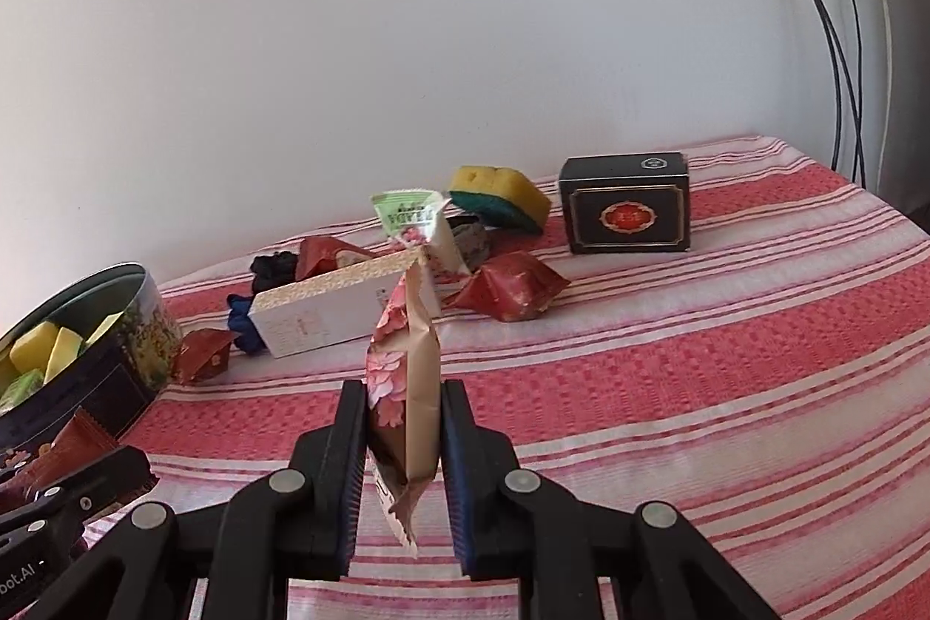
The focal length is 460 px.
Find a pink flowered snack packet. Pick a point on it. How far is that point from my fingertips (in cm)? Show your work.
Where the fingertips would meet: pixel (402, 400), depth ≈ 12.9 cm
Pink flowered snack packet: pixel (403, 348), depth ≈ 11.7 cm
Ahead = object depth − fingertip depth = 11.7 − 12.9 = -1.2 cm
Right of the fingertips ≈ 0.0 cm
Down from the fingertips ≈ -1.7 cm
Distance = √(ahead² + right² + down²) = √((-1.2)² + 0.0² + (-1.7)²) = 2.1 cm
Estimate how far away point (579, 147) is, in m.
0.432
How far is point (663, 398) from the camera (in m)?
0.179
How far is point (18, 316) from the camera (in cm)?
56.6
